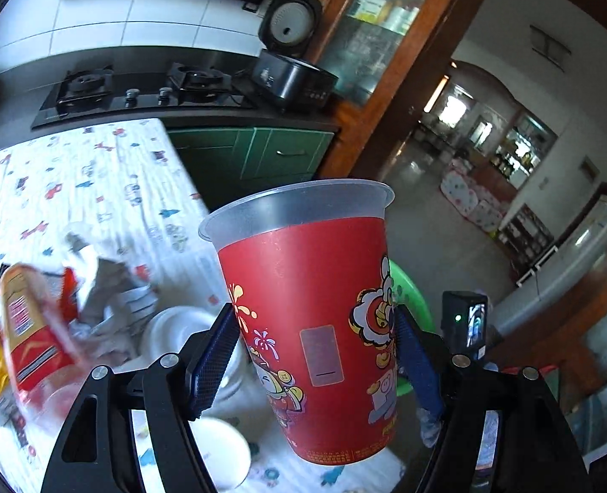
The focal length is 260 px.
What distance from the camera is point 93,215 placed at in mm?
270

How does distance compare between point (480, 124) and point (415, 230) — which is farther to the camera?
point (480, 124)

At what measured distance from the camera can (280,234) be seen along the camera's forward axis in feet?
0.277

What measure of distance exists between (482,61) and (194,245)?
5417 mm

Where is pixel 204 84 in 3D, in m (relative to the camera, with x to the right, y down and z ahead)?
(-0.358, -0.567, 0.748)

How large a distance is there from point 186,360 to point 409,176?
3760 millimetres

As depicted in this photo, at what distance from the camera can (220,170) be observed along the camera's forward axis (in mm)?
814

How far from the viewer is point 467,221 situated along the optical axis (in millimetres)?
3179

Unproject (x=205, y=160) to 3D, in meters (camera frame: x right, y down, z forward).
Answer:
(-0.307, -0.263, 0.743)

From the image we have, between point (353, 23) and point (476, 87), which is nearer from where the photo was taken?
point (353, 23)

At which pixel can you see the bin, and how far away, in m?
[411, 293], 0.450 m

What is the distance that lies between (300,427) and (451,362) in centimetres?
6.7

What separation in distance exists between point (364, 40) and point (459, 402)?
4.148 feet

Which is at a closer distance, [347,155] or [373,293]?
[373,293]

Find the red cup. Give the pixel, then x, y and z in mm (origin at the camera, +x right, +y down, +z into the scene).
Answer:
(309,322), at (2, 26, 85)

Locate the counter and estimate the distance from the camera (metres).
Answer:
(101,187), 0.306 metres

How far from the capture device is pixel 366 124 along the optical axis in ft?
3.135

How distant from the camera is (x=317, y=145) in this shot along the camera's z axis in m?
1.005

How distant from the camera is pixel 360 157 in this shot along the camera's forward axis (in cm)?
103.9

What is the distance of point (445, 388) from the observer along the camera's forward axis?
6.3cm
